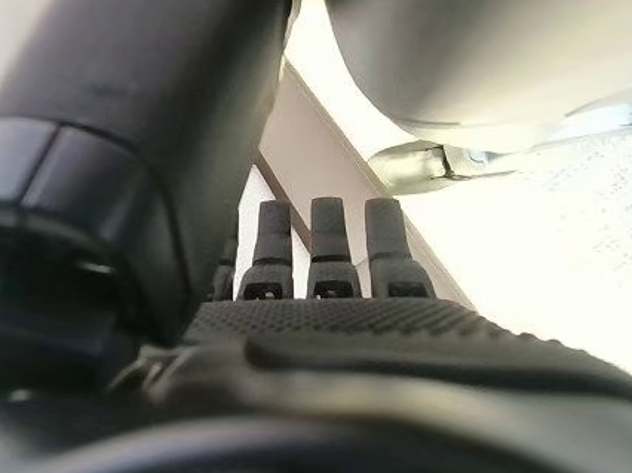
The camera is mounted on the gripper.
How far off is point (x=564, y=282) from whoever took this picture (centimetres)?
65 centimetres

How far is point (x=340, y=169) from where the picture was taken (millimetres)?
492 millimetres

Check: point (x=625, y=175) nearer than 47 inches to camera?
yes

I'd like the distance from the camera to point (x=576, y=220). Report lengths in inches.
25 inches

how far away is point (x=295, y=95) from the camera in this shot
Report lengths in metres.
0.50 metres

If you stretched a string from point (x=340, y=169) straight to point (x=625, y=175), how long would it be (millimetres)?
376 millimetres

